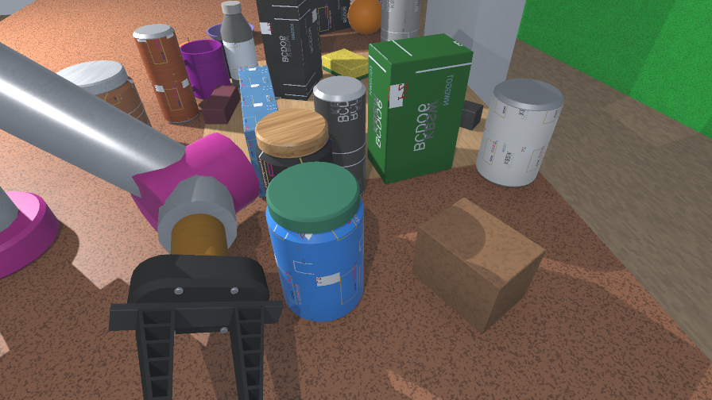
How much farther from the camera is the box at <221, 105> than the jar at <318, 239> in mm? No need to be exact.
318 millimetres
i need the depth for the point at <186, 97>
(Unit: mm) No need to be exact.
576 millimetres
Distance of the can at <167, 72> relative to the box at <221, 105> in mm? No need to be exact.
82 millimetres
